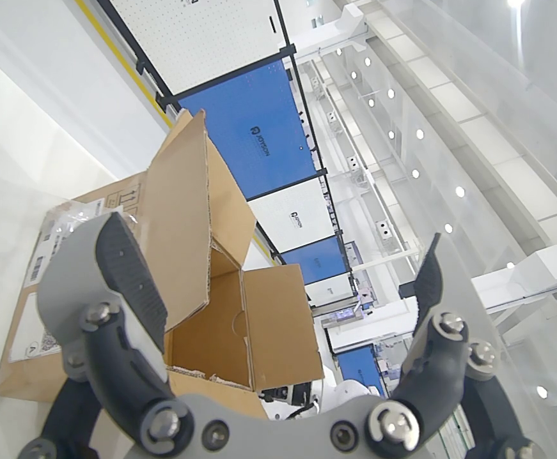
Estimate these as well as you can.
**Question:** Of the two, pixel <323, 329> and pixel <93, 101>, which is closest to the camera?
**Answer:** pixel <93, 101>

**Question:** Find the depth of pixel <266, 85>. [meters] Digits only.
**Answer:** 2.46

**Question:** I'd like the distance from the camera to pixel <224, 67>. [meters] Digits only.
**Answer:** 2.29

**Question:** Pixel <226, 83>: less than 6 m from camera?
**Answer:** yes

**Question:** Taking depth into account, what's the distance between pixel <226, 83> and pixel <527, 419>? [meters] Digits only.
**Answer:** 7.77

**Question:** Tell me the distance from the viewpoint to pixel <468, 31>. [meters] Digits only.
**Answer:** 5.52

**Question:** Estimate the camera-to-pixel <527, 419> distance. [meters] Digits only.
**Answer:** 5.54

